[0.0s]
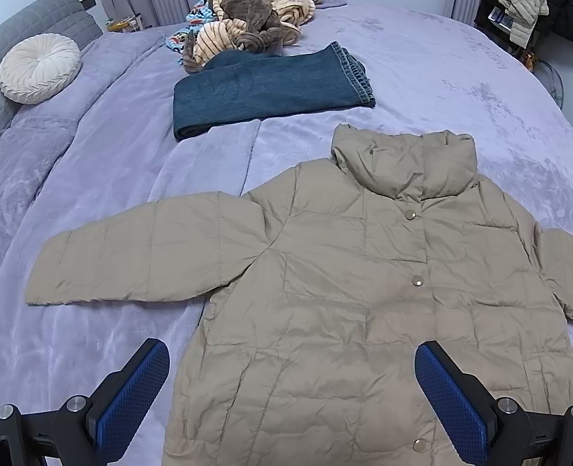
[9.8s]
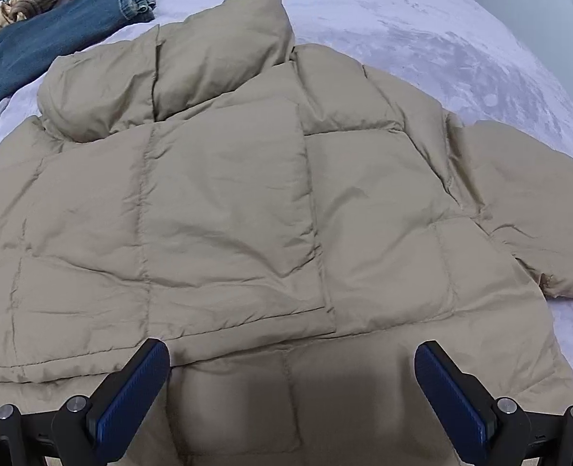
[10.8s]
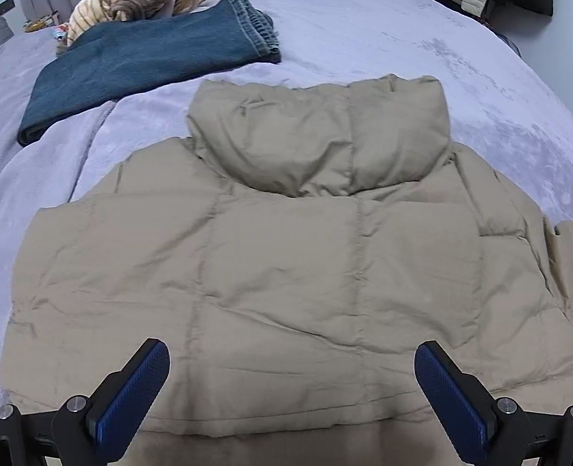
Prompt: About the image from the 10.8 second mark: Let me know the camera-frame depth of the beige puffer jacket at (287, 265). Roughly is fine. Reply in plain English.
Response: The camera depth at the beige puffer jacket at (287, 265) is 171 mm.

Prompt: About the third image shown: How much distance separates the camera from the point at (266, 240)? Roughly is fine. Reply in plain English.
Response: Looking through the camera, the point at (266, 240) is about 181 mm away.

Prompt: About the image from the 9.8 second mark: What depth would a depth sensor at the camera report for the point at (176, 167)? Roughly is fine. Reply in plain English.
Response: From the look of it, the point at (176, 167) is 145 mm from the camera.

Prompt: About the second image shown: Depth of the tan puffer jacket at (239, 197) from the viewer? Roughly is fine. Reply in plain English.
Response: Along the camera's viewing axis, the tan puffer jacket at (239, 197) is 141 mm out.

